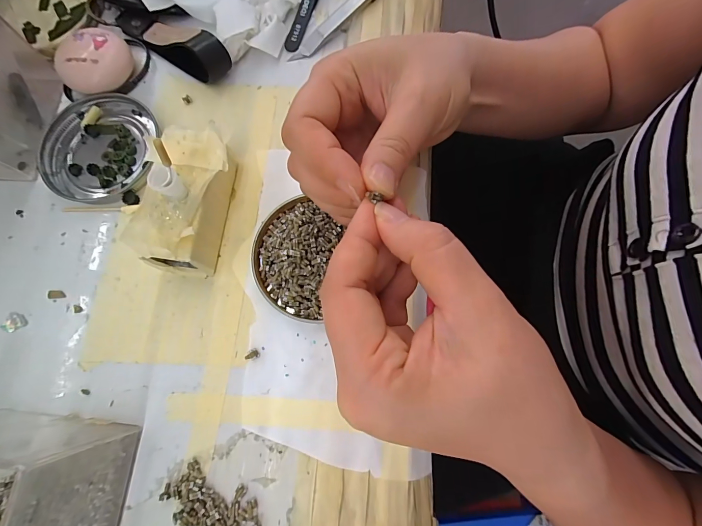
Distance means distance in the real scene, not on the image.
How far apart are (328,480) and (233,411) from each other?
6.4cm

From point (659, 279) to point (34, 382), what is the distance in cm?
36.2

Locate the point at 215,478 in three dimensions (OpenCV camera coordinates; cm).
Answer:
(-7.3, 11.7, 18.2)

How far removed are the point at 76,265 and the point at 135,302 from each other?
0.049 m

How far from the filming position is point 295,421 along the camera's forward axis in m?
0.186

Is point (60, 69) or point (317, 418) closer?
point (317, 418)

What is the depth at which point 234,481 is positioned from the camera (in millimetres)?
181

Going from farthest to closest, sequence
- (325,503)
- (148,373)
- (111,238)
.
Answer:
(111,238) > (148,373) > (325,503)

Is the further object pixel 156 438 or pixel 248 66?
pixel 248 66

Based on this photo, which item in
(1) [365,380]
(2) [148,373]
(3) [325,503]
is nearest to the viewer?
(1) [365,380]

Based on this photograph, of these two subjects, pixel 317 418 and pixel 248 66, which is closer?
pixel 317 418

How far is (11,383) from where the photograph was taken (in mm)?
197

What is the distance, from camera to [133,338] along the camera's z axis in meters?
0.201

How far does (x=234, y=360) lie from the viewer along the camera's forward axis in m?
0.196

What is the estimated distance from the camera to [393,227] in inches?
5.09

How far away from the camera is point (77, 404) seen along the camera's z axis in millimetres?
192

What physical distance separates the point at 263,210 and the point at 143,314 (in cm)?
9.6

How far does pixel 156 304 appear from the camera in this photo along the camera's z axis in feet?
0.675

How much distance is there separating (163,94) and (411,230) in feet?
0.739

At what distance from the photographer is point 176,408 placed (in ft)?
0.628

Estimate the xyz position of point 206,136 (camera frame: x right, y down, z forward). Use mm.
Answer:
(-83, -73, 194)

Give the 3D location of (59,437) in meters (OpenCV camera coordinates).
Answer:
(-0.161, 0.096, 0.185)

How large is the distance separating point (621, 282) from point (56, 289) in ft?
1.172
